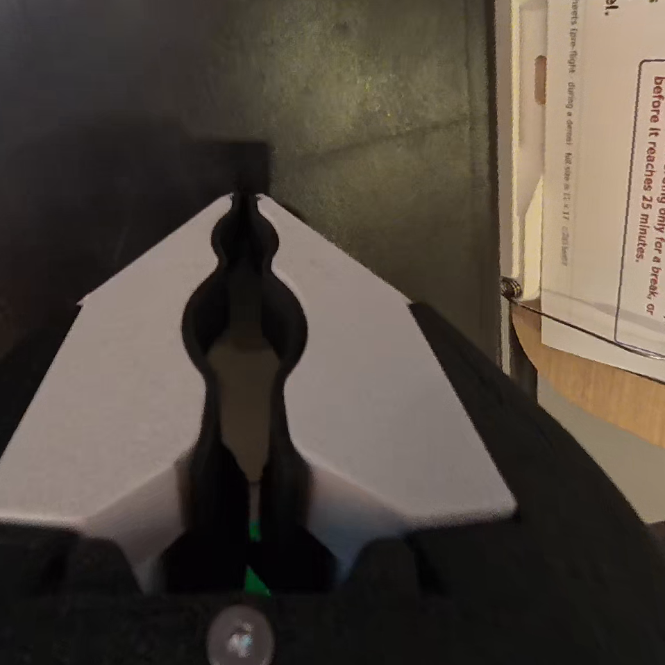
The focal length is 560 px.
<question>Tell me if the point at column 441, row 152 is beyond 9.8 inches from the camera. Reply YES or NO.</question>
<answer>NO</answer>
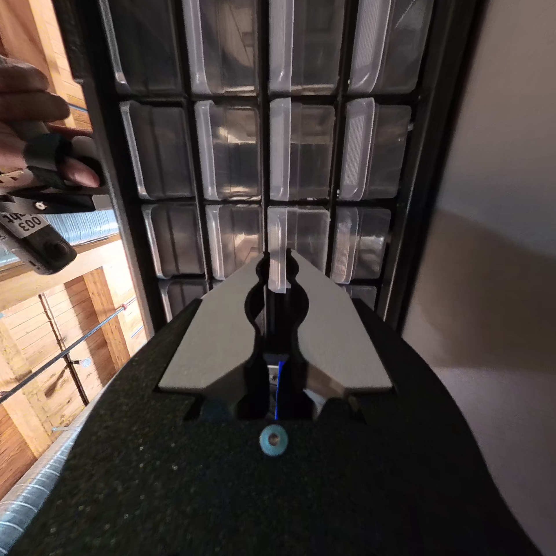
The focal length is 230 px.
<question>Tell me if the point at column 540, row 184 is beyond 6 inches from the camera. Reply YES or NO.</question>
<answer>NO</answer>
